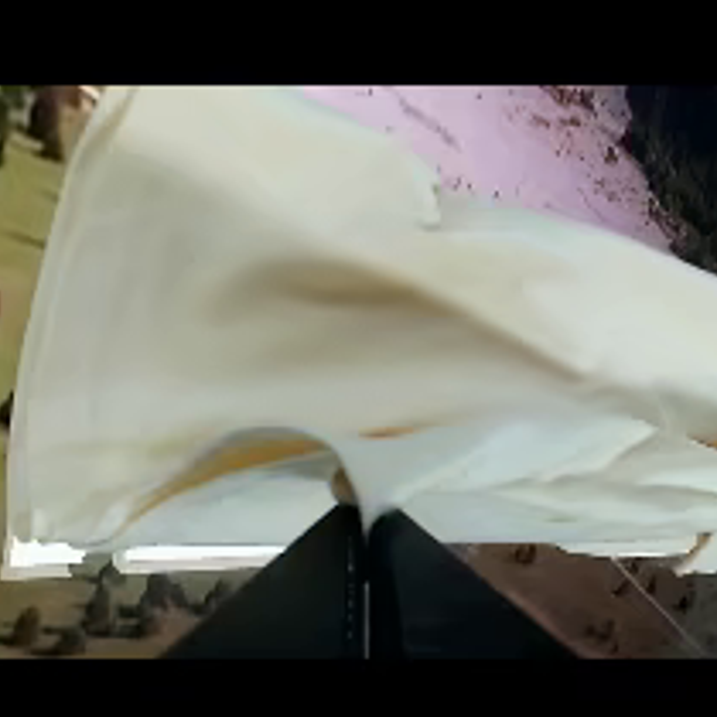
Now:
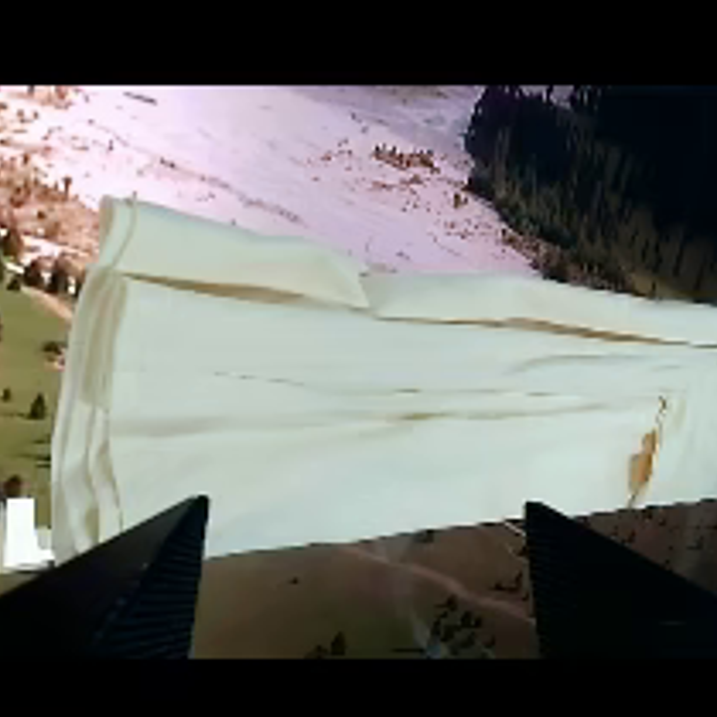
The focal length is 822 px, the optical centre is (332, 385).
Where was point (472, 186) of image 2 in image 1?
[627, 141]
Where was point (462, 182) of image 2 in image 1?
[618, 134]
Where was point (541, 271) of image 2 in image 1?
[677, 253]
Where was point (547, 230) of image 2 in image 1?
[690, 210]
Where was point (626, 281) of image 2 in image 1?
out of view
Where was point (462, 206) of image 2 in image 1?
[614, 163]
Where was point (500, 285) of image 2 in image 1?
[643, 257]
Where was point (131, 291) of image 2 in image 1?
moved
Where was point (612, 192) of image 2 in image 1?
out of view
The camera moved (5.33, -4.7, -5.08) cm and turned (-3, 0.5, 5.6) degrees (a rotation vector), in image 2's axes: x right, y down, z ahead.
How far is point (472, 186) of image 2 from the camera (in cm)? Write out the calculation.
In image 1: (627, 141)
Lens distortion: small
With the camera's turn undone = (627, 141) rotated by (3, -0.5, -5.6) degrees = (597, 66)
Parallax in x = 597 - 472 = 125 px
Pixels from centre = 597 - 332 = 265 px
Depth = (focal length × move right - pixels from centre × move ahead) / parallax = (822 × 5.33 - 265 × (-5.08)) / 125 = (4381.26 - (-1346.2)) / 125 = 5727.46 / 125 = 45.8 cm
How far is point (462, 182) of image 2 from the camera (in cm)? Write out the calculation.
In image 1: (618, 134)
Lens distortion: small
With the camera's turn undone = (618, 134) rotated by (3, -0.5, -5.6) degrees = (587, 60)
Parallax in x = 587 - 462 = 125 px
Pixels from centre = 587 - 332 = 255 px
Depth = (focal length × move right - pixels from centre × move ahead) / parallax = (822 × 5.33 - 255 × (-5.08)) / 125 = (4381.26 - (-1295.4)) / 125 = 5676.66 / 125 = 45.4 cm
